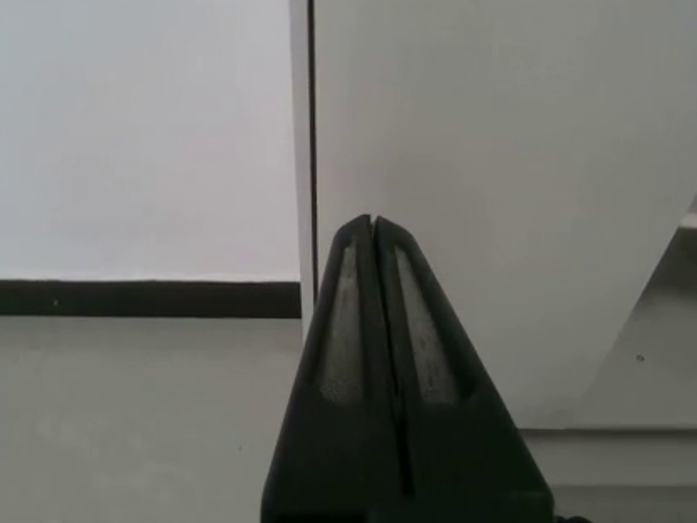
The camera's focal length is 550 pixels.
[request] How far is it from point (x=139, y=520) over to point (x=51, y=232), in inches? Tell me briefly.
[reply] Estimated: 14 inches.
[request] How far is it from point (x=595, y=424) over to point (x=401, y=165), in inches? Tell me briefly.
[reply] Estimated: 14 inches.
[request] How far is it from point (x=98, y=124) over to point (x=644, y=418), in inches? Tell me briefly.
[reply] Estimated: 24 inches.
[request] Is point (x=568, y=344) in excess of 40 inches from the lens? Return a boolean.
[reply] False
